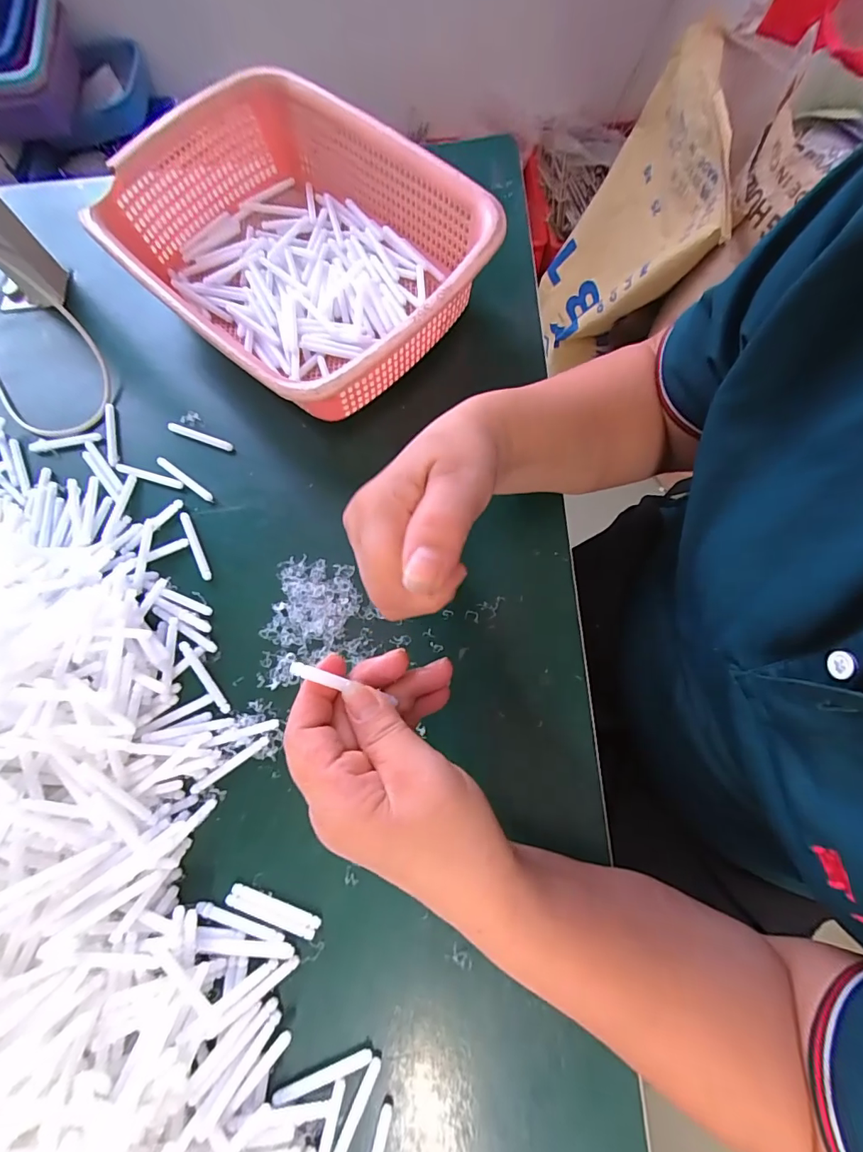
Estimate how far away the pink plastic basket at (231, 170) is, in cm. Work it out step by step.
Opposite edges: (150, 127), (439, 341)
True size ≈ 29.3 cm
Size in pixels = √((439 - 150)² + (341 - 127)²) = 360 px
Focal length ≈ 470 px
Distance = focal length · true size / size in pixels = 470 · 29.3 / 360 = 38.3 cm
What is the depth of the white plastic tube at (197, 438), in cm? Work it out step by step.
Opposite edges: (167, 425), (234, 450)
True size ≈ 6.0 cm
Size in pixels = √((234 - 167)² + (450 - 425)²) = 72 px
Distance = focal length · true size / size in pixels = 470 · 6.0 / 72 = 39.2 cm
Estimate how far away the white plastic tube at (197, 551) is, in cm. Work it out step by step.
Opposite edges: (181, 512), (209, 581)
True size ≈ 5.7 cm
Size in pixels = √((209 - 181)² + (581 - 512)²) = 74 px
Distance = focal length · true size / size in pixels = 470 · 5.7 / 74 = 36.2 cm
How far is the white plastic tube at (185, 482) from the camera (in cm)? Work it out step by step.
Opposite edges: (157, 459), (214, 501)
True size ≈ 5.7 cm
Size in pixels = √((214 - 157)² + (501 - 459)²) = 71 px
Distance = focal length · true size / size in pixels = 470 · 5.7 / 71 = 37.7 cm
